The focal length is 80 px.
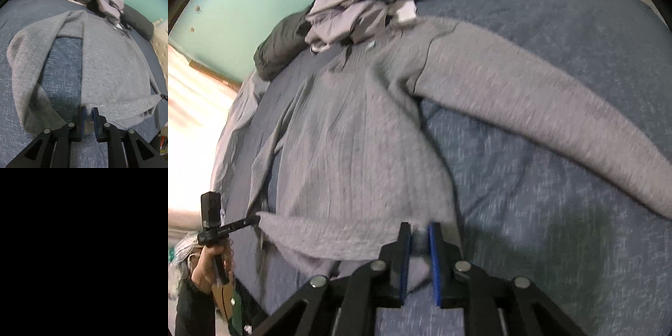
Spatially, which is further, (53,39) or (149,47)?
(149,47)

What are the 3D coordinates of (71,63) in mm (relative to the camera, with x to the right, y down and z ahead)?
(-30, -46, 173)

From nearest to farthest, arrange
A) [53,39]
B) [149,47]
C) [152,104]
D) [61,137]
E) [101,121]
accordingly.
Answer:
[61,137]
[101,121]
[53,39]
[152,104]
[149,47]

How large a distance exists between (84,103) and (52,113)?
0.065 metres

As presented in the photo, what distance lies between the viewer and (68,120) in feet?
0.449

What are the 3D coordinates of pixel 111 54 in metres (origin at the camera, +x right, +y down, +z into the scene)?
(0.086, -0.095, 0.232)

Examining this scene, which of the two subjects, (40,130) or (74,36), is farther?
(74,36)

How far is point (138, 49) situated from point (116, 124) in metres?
0.448

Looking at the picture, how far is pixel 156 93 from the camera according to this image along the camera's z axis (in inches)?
15.76

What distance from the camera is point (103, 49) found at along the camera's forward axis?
0.222m

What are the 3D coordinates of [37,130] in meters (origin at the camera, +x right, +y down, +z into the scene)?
(-0.083, 0.078, 0.105)

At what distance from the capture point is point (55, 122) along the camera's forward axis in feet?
0.414

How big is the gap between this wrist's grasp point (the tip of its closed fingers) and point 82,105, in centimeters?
2.8

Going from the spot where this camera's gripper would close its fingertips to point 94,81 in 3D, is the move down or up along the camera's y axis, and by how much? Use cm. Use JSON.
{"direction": "up", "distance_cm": 4.8}

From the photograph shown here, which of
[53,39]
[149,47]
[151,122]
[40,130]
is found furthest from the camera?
[149,47]

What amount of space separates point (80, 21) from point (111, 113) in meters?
0.307

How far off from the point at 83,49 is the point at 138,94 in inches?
9.51

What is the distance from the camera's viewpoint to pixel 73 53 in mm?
184

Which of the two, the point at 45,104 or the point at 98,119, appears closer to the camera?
the point at 98,119

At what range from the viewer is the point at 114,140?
0.050m

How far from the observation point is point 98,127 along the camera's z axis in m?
0.074

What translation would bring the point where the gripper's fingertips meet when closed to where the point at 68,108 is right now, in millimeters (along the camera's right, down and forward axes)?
(-38, 4, 16)

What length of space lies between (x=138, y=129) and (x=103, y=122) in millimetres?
257

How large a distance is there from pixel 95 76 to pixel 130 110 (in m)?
0.126

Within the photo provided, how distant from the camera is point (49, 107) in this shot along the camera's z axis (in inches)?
5.12

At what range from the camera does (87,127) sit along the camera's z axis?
0.141m

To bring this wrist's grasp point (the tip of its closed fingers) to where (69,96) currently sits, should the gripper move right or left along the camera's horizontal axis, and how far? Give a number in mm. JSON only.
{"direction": "left", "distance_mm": 36}
